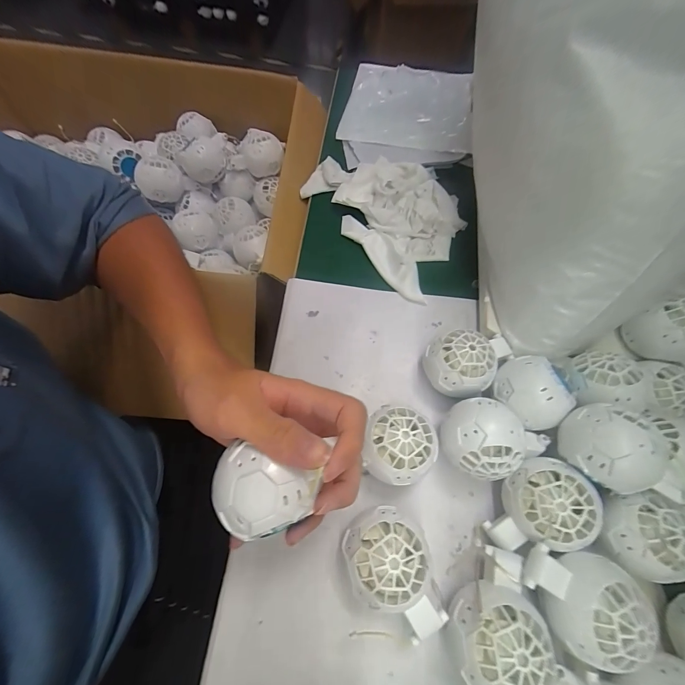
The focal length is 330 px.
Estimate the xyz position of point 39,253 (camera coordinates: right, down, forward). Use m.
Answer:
(-0.210, -0.062, 0.225)

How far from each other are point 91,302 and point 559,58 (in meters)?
0.45

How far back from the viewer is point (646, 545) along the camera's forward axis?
0.23 meters

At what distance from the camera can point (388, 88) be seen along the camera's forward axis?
0.52 meters

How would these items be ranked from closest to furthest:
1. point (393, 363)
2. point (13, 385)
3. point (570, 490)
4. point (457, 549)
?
1. point (13, 385)
2. point (570, 490)
3. point (457, 549)
4. point (393, 363)

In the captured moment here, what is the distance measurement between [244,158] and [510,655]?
0.61m

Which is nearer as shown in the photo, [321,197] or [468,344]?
[468,344]

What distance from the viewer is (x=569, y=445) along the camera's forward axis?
0.25 metres

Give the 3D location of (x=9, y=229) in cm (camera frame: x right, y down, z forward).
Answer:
(-21.0, -7.1, 20.5)

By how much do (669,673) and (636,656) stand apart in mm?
36

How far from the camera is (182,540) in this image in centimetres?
40.3

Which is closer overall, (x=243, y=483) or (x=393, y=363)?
(x=243, y=483)

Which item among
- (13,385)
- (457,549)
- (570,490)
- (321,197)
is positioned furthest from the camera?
(321,197)

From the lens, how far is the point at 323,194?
1.403ft

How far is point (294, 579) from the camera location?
9.92 inches

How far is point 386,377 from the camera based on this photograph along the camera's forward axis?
1.067 ft

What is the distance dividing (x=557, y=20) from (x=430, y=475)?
334mm

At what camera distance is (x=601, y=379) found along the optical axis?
0.880 ft

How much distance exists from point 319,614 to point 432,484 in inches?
5.11

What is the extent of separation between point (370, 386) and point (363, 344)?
45 millimetres

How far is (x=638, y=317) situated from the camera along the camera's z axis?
297 mm

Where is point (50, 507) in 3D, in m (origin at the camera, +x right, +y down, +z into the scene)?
(-0.207, 0.117, 0.231)

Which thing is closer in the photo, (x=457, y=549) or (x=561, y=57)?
(x=561, y=57)
